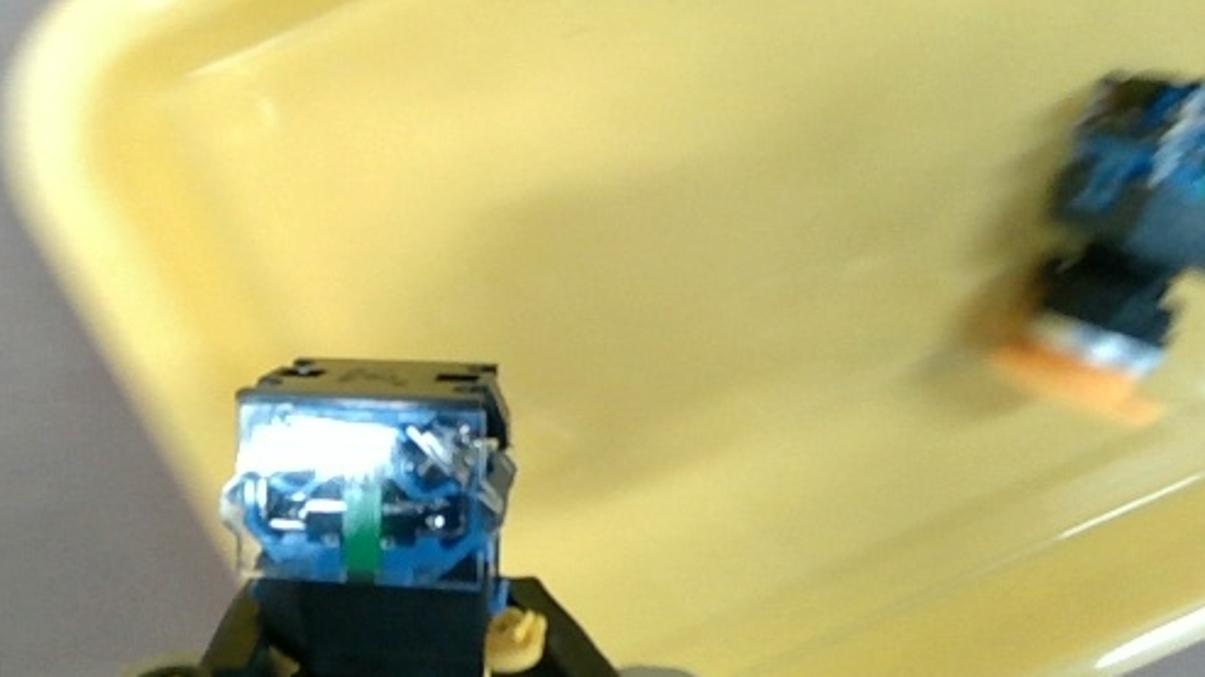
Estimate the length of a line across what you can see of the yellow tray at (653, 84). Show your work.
Physical size ≈ 25.2 cm
Edges: (23, 210), (1040, 210)
Size in pixels = 1040 - 23 = 1017 px
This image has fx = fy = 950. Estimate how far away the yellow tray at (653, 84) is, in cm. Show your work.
Depth = focal length · physical size / size in pixels = 950 · 25.2 / 1017 = 23.5 cm
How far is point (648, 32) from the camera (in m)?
0.219
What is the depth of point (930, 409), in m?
0.259
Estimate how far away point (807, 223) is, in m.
0.238
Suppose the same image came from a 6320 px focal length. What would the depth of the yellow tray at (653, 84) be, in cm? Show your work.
Depth = focal length · physical size / size in pixels = 6320 · 25.2 / 1017 = 156.6 cm
